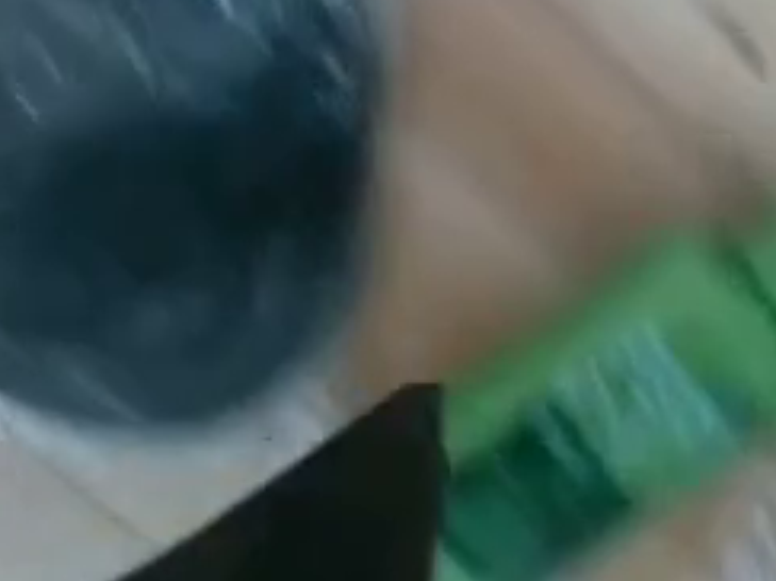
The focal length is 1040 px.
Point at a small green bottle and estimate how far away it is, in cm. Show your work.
Location: (614, 410)
Edges: (563, 323), (678, 496)
Apparent size = sqrt((678 - 563)^2 + (496 - 323)^2) = 208 px
Real size ≈ 3.3 cm
Distance from the camera = focal length * real size / apparent size = 1040 * 3.3 / 208 = 16.5 cm
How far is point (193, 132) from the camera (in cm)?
17.4
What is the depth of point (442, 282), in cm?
18.2
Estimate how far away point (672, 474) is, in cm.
16.1
